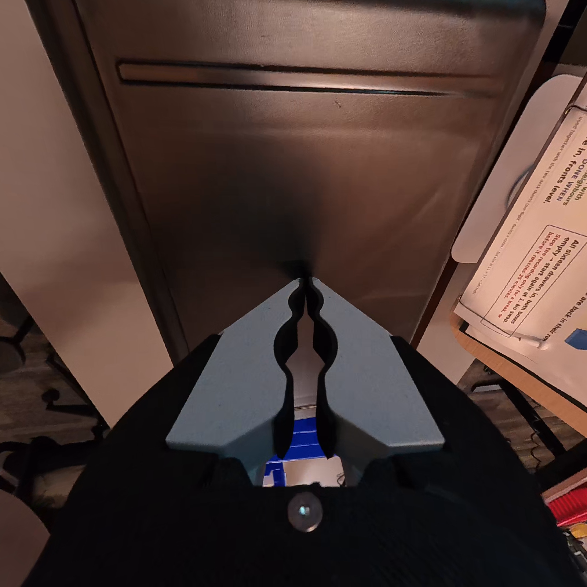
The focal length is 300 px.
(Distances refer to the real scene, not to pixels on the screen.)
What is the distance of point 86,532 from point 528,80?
0.460m

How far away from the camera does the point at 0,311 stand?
119.7 cm

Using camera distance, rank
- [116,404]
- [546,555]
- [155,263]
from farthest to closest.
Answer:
[116,404], [155,263], [546,555]

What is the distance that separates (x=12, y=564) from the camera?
0.741ft

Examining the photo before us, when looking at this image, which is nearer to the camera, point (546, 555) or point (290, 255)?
point (546, 555)

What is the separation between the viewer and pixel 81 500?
54 mm

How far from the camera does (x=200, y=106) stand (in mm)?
103

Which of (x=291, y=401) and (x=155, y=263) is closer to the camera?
(x=291, y=401)

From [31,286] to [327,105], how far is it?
428 mm

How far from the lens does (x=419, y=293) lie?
17.5cm

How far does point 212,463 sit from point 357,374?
4.1 centimetres

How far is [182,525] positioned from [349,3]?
0.458 ft

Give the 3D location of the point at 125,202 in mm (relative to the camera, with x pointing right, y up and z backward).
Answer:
(-64, 34, -118)

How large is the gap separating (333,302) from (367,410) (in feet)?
0.157

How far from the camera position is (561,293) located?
0.907ft

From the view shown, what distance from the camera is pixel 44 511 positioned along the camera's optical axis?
38.18 inches

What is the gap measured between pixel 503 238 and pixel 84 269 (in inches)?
18.48

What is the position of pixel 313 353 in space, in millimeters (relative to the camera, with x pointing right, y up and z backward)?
(14, -40, -194)

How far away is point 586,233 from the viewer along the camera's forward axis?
249 mm

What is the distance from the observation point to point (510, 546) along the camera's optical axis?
4.4 centimetres

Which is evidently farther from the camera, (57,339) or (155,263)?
(57,339)

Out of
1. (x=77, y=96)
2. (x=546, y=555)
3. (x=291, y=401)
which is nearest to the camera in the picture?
(x=546, y=555)

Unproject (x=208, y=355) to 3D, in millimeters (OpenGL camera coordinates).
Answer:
(-24, -19, -87)
